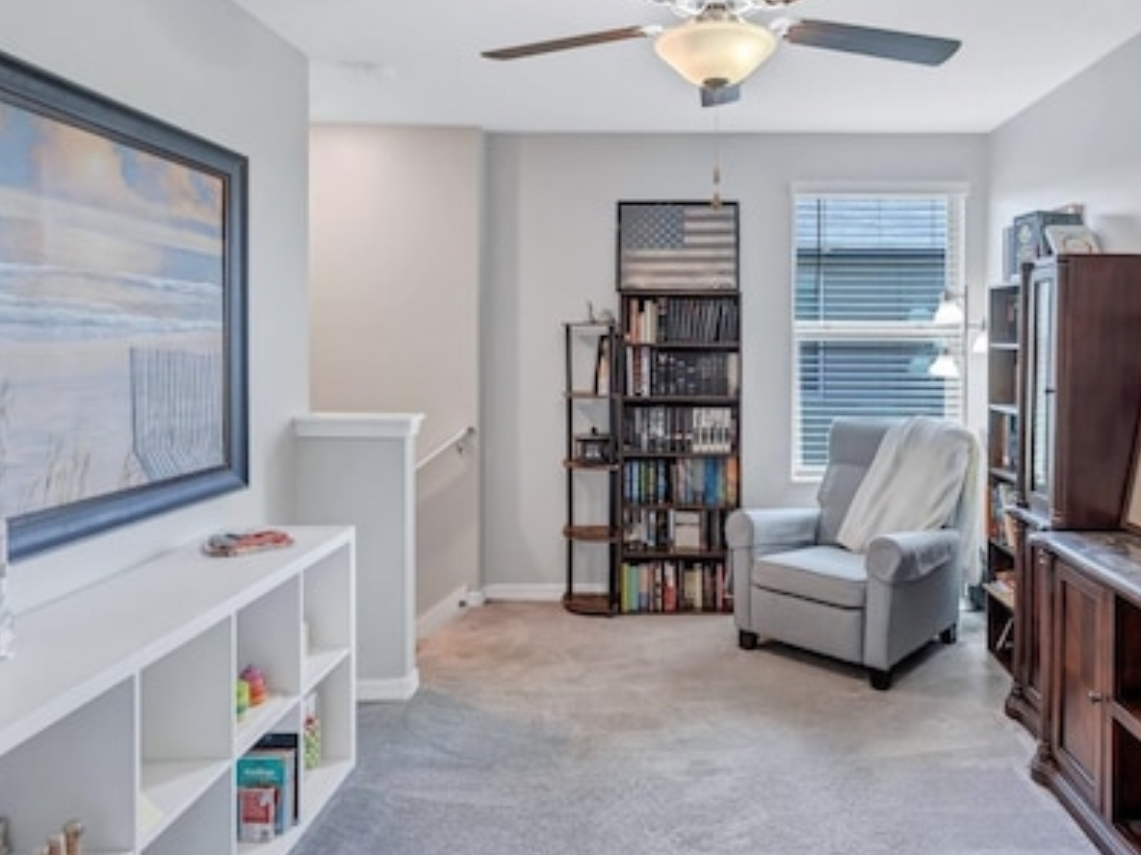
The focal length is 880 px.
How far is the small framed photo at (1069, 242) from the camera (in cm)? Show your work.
Edge pixels: (1044, 240), (1098, 239)
True size ~ 20.9 cm
Size in the image = sqrt((1098 - 1044)**2 + (240 - 239)**2) = 54 px
Depth = focal length * true size / size in the image = 880 * 20.9 / 54 = 340.6 cm
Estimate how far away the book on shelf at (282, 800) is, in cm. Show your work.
Edge pixels: (267, 734), (267, 840)
True size ~ 29.8 cm
Size in the image = 840 - 734 = 106 px
Depth = focal length * true size / size in the image = 880 * 29.8 / 106 = 247.4 cm
